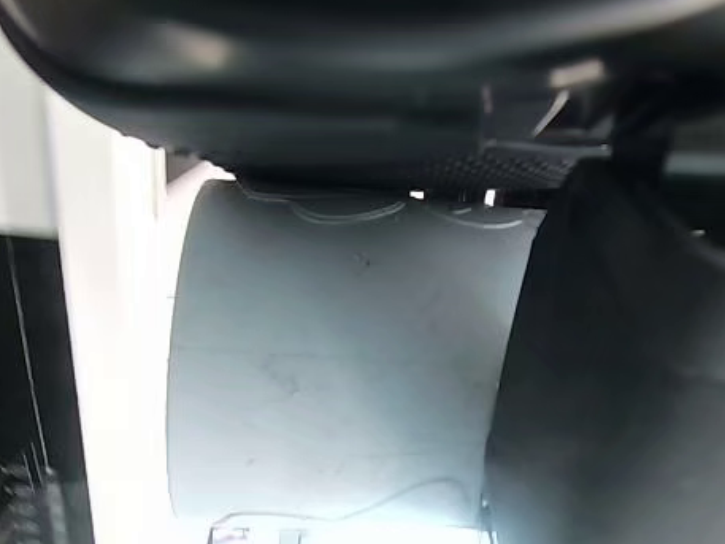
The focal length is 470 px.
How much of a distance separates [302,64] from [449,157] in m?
0.024

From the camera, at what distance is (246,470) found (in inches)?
2.86

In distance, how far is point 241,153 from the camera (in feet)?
0.226

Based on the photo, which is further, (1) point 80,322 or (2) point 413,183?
(1) point 80,322

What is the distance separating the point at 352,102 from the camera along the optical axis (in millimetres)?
53

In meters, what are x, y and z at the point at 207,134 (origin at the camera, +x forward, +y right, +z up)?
(0.064, -0.020, 0.017)

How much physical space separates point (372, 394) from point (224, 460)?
0.084ft

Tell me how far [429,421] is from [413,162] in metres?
0.038

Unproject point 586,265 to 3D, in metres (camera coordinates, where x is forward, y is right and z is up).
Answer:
(0.049, 0.024, 0.001)

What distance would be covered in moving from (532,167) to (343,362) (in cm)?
3.9

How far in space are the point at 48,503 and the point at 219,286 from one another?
51.3cm

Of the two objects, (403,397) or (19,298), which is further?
(19,298)

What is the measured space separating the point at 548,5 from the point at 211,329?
5.8 centimetres

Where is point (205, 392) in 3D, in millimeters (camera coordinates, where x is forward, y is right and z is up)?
(72, -24, -18)

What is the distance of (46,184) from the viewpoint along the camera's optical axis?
1.077 ft

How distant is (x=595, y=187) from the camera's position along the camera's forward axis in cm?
4.9

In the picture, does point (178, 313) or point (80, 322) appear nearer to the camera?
point (178, 313)

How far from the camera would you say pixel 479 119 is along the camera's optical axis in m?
0.053

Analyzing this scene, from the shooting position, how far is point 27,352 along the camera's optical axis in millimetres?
389

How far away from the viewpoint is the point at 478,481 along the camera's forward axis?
0.234ft

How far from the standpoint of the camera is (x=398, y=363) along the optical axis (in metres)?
0.071
